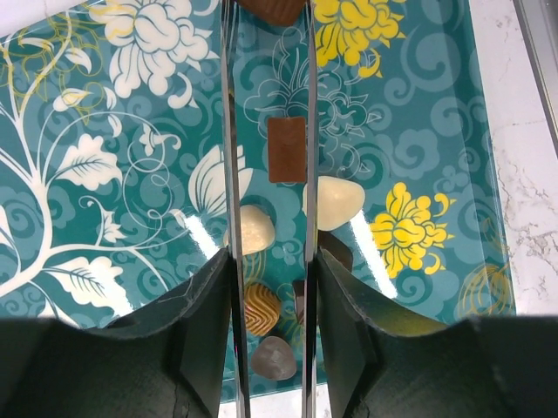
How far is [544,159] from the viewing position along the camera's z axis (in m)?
0.20

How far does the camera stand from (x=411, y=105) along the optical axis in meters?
0.19

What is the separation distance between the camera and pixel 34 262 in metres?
0.24

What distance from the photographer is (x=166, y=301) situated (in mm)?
90

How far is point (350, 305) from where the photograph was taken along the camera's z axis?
3.37 inches

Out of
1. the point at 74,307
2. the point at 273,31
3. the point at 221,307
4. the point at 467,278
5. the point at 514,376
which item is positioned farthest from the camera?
the point at 74,307

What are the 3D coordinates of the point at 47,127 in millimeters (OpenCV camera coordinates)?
(-143, -51, 210)

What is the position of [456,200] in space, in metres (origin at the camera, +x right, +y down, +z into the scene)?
(0.107, -0.005, 0.203)

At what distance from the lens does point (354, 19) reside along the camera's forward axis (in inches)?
7.09

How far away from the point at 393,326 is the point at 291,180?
0.13 meters

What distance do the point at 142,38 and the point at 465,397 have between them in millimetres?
217

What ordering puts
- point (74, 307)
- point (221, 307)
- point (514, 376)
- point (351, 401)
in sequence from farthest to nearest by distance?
point (74, 307)
point (221, 307)
point (351, 401)
point (514, 376)

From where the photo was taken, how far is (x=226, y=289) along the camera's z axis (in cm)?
11.8

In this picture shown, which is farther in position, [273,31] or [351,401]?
[273,31]

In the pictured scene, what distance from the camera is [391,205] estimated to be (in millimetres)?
207

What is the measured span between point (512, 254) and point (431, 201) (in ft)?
0.22

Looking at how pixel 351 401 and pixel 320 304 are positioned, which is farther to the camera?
pixel 320 304

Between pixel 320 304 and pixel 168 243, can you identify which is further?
pixel 168 243

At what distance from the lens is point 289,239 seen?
21.8 cm

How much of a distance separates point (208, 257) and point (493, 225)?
17.5 cm

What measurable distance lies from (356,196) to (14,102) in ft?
0.70

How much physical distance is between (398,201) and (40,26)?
0.22 metres

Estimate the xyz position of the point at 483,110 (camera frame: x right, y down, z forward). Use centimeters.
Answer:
(10.7, -5.2, 17.6)
